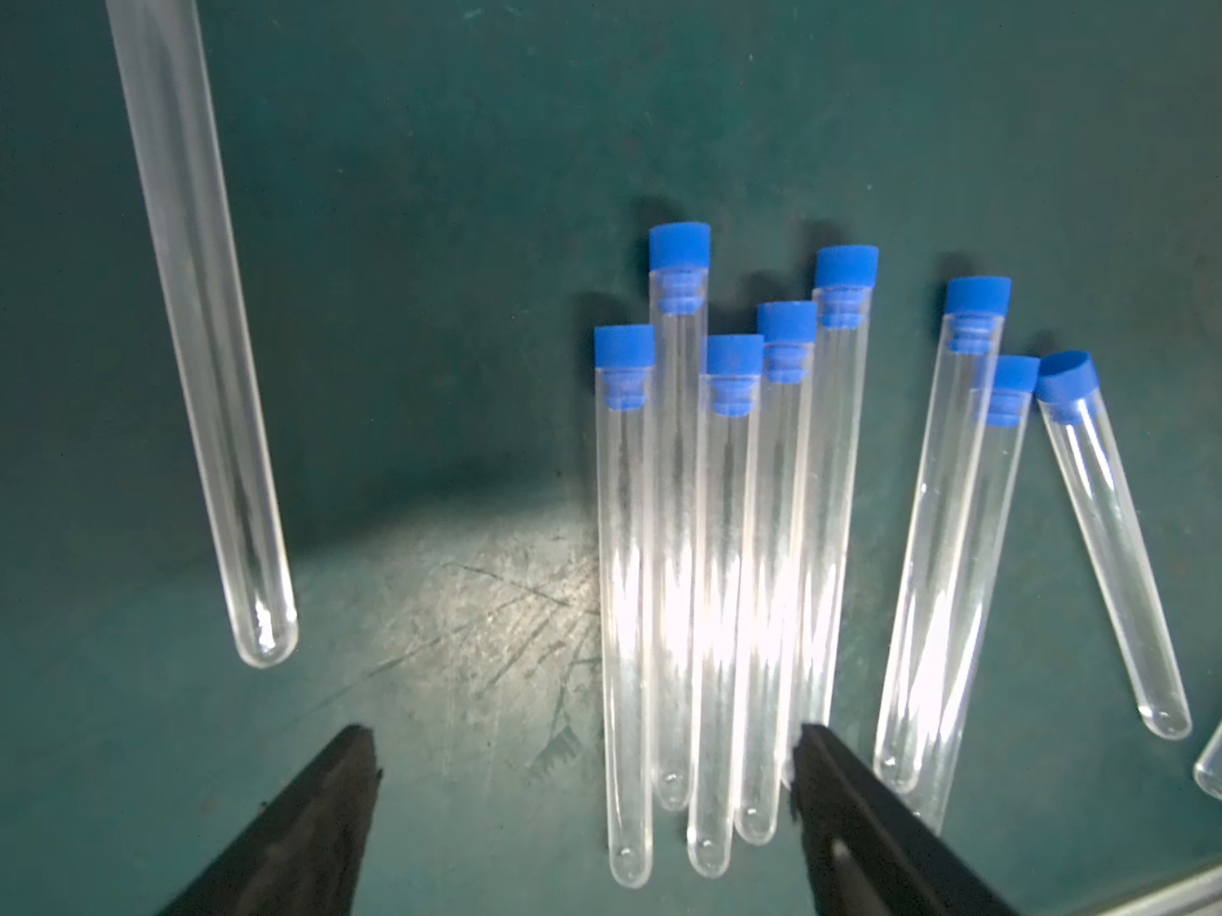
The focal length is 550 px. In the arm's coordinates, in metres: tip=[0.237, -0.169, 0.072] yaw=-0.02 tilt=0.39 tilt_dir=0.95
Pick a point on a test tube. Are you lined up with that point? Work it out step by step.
Test tube: pixel (1077, 424)
Going straight down, the gripper lands at: (537, 620)
Gap right in the image ≈ 0.179 m
Gap up in the image ≈ 0.047 m
Image right, in the arm's axes = (cos(yaw), sin(yaw)) = (cos(-0.02), sin(-0.02)) = (1.000, -0.020)
Image up, in the arm's axes = (-sin(yaw), cos(yaw)) = (0.020, 1.000)
Move = gap right · image right + gap up · image up = 0.179 · (1.000, -0.020) + 0.047 · (0.020, 1.000) = (0.180, 0.043) m
Goal = tip + move = (0.237, -0.169) + (0.180, 0.043) = (0.417, -0.126) m
Distance to move = √(0.180² + 0.043²) = 0.185 m
Lined up (within 0.02 m)? 0.185 ≥ 0.02, so no
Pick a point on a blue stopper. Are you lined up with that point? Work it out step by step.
Blue stopper: pixel (681, 241)
Going straight down, the gripper lands at: (537, 620)
Gap right in the image ≈ 0.036 m
Gap up in the image ≈ 0.093 m
Image right, in the arm's axes = (cos(yaw), sin(yaw)) = (cos(-0.02), sin(-0.02)) = (1.000, -0.020)
Image up, in the arm's axes = (-sin(yaw), cos(yaw)) = (0.020, 1.000)
Move = gap right · image right + gap up · image up = 0.036 · (1.000, -0.020) + 0.093 · (0.020, 1.000) = (0.038, 0.092) m
Goal = tip + move = (0.237, -0.169) + (0.038, 0.092) = (0.275, -0.077) m
Distance to move = √(0.038² + 0.092²) = 0.100 m
Lined up (within 0.02 m)? 0.100 ≥ 0.02, so no
